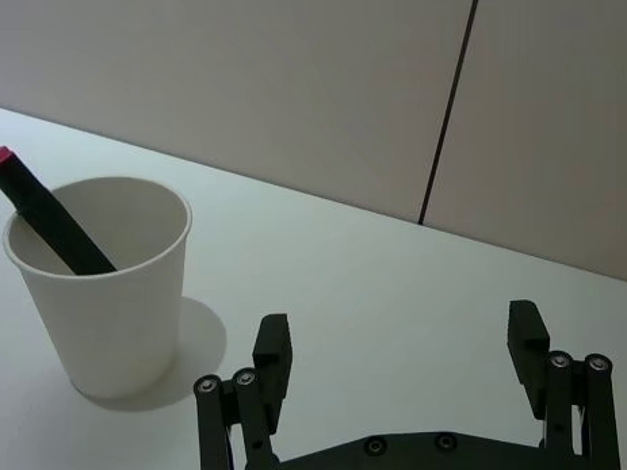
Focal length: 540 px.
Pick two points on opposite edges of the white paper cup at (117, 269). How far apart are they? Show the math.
Physical span ≈ 12.7 cm
Endpoints: (73, 182), (167, 367)
Apparent span = √((167 − 73)² + (367 − 182)²) = 208 px
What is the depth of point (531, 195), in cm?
47.0
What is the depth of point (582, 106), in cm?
41.9
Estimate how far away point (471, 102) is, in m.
0.440
